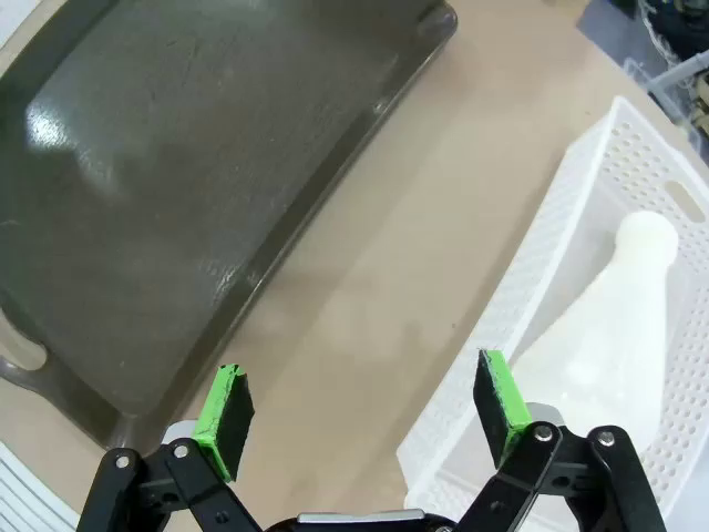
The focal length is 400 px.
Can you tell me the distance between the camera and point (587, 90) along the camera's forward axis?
0.296m

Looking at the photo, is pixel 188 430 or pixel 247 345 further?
pixel 247 345

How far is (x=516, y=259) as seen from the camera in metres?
0.258

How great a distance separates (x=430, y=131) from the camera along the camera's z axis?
0.882ft

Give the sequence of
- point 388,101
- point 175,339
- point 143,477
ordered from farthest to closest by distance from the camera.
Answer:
point 388,101, point 175,339, point 143,477

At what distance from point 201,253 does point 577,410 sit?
0.821ft

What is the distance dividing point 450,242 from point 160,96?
22.7 cm

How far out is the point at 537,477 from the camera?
0.074m

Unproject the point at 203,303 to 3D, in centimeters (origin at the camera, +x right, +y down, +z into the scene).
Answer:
(-9.4, 1.7, 23.6)

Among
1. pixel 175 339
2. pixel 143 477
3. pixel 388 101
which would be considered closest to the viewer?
pixel 143 477

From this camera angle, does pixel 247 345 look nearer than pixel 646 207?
Yes

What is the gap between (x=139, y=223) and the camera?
0.233 meters

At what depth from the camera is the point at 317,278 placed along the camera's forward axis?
0.249m

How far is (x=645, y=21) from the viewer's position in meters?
1.313

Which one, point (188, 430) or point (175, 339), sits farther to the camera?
point (175, 339)

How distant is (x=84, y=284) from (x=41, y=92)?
0.554ft

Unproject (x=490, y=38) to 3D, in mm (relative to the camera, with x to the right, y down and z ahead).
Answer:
(114, -200, 285)

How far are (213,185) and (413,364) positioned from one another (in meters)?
0.172

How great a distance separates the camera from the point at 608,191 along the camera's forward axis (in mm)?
287

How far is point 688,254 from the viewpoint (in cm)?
27.7

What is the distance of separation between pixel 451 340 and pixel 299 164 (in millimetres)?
151

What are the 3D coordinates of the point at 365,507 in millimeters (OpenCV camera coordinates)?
(6, 157, 241)

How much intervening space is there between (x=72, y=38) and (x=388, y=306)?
1.097 feet
